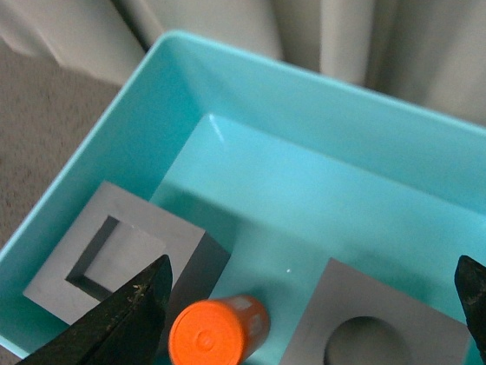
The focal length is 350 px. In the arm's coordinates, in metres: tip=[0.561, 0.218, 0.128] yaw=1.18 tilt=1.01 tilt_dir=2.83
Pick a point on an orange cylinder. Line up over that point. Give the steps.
Orange cylinder: pixel (207, 343)
Spot straight below the gripper: (311, 315)
Gap right in the image ≈ -0.060 m
Gap up in the image ≈ -0.016 m
Image right, in the arm's axes = (cos(yaw), sin(yaw)) = (cos(1.18), sin(1.18)) = (0.381, 0.925)
Image up, in the arm's axes = (-sin(yaw), cos(yaw)) = (-0.925, 0.381)
Move = gap right × image right + gap up × image up = -0.060 × (0.381, 0.925) + (-0.016) × (-0.925, 0.381) = (-0.008, -0.062) m
Goal = tip + move = (0.561, 0.218) + (-0.008, -0.062) = (0.553, 0.156) m
Distance to move = √((-0.008)² + (-0.062)²) = 0.063 m
Lined up before moving (within 0.02 m)? 0.063 ≥ 0.02, so no
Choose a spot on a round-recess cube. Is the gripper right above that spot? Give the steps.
Round-recess cube: pixel (347, 301)
Spot straight below the gripper: (311, 315)
Gap right in the image ≈ 0.022 m
Gap up in the image ≈ 0.008 m
Image right, in the arm's axes = (cos(yaw), sin(yaw)) = (cos(1.18), sin(1.18)) = (0.381, 0.925)
Image up, in the arm's axes = (-sin(yaw), cos(yaw)) = (-0.925, 0.381)
Move = gap right × image right + gap up × image up = 0.022 × (0.381, 0.925) + 0.008 × (-0.925, 0.381) = (0.001, 0.023) m
Goal = tip + move = (0.561, 0.218) + (0.001, 0.023) = (0.562, 0.241) m
Distance to move = √(0.001² + 0.023²) = 0.023 m
Lined up (within 0.02 m)? 0.023 ≥ 0.02, so no
